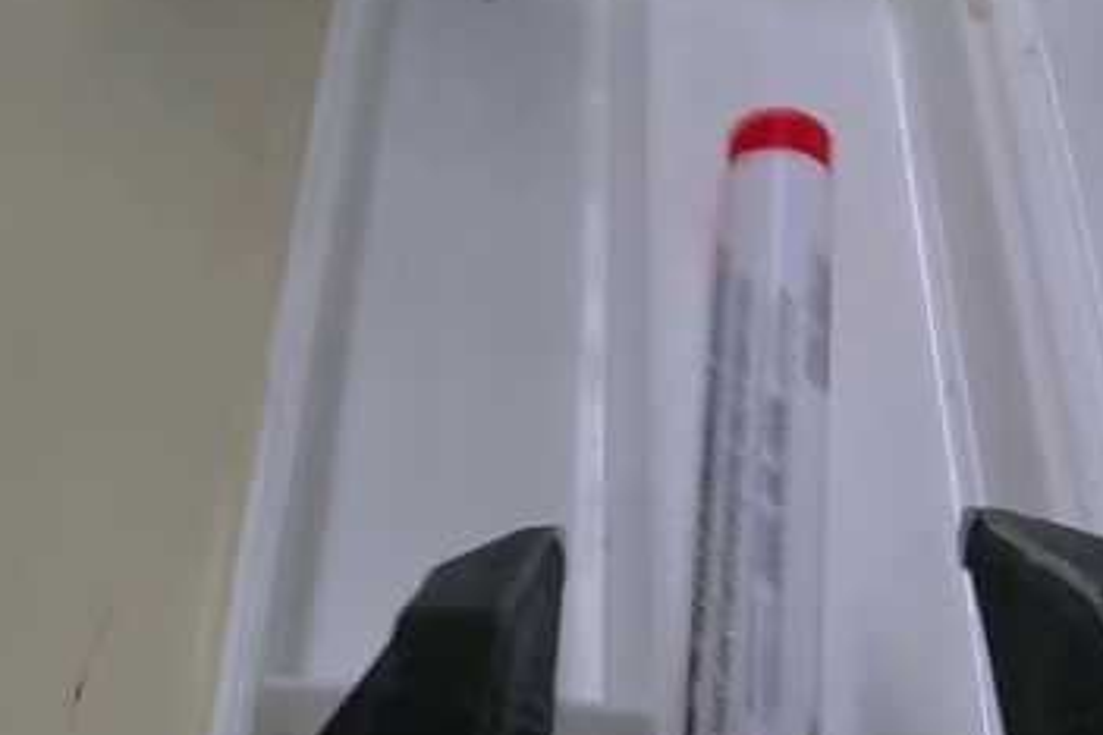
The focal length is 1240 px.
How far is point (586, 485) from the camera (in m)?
0.149
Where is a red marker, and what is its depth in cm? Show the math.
Location: (746, 617)
Endpoints: (689, 645), (821, 648)
Span in pixels = sqrt((821 - 689)^2 + (648 - 645)^2) = 132 px
Actual span ≈ 1.4 cm
Distance = focal length * actual span / span in pixels = 1240 * 1.4 / 132 = 13.2 cm
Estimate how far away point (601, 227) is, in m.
0.168
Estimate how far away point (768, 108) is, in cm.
18.6
